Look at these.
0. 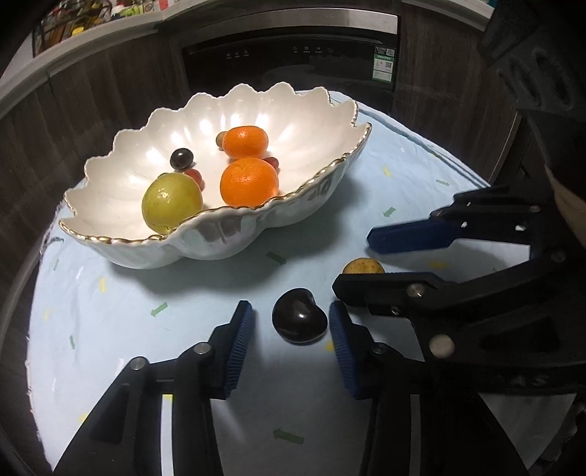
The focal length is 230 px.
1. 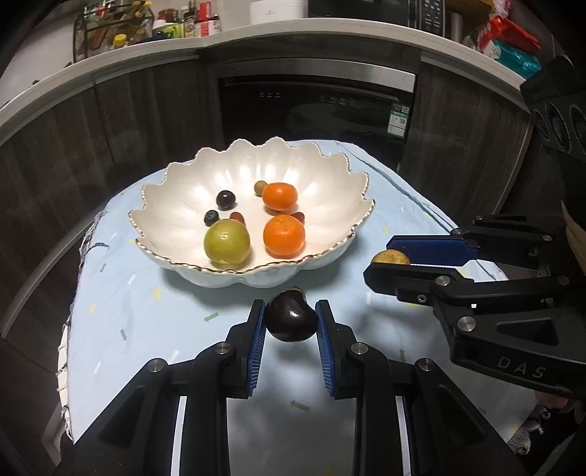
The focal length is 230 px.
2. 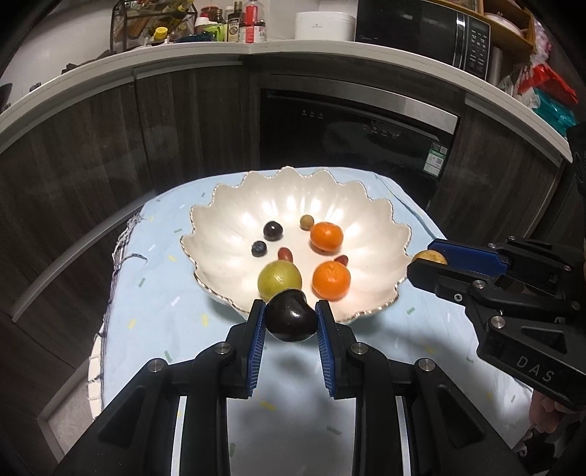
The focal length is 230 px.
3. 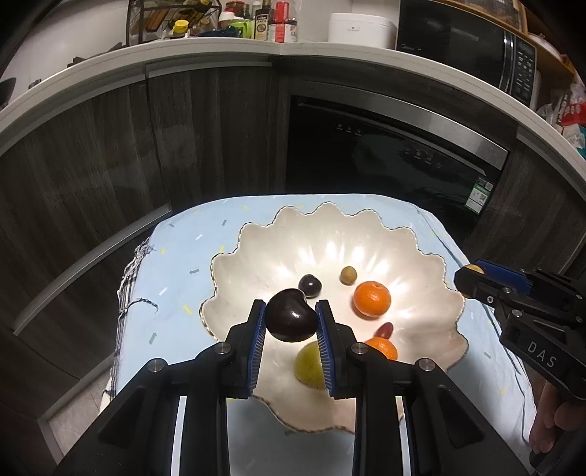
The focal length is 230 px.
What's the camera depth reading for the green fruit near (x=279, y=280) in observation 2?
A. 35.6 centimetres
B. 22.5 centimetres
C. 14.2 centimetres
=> B
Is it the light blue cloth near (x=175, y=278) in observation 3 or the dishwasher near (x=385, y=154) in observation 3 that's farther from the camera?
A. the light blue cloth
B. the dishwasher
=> B
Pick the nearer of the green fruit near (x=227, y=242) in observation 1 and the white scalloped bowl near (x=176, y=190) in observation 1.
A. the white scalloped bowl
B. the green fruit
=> B
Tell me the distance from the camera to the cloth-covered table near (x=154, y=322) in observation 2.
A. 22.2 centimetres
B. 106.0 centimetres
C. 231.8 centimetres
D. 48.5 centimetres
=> A
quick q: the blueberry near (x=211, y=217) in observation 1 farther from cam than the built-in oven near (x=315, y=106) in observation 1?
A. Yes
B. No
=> B
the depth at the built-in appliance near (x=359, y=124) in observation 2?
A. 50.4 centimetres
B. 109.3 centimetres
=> A
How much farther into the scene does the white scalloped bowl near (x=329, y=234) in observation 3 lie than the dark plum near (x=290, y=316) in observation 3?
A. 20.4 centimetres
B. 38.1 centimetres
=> A
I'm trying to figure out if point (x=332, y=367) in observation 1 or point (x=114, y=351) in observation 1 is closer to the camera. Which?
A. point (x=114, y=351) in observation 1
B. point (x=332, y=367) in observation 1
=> B
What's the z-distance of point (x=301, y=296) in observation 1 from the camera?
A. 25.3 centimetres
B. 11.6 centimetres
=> B
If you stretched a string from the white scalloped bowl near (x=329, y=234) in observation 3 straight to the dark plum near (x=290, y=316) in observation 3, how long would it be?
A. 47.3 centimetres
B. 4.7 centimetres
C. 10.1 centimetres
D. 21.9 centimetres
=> D
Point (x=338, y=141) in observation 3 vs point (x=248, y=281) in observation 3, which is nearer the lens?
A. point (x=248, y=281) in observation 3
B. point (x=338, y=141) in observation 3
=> A
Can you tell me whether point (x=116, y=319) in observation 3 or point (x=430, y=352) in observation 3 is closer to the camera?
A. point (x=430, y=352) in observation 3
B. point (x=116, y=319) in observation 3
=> A
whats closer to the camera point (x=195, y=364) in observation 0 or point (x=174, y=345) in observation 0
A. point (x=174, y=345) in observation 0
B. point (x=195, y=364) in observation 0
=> B
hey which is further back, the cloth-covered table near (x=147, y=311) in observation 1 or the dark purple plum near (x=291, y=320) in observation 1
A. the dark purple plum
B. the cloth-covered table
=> B
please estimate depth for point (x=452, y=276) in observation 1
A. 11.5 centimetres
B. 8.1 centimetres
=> B
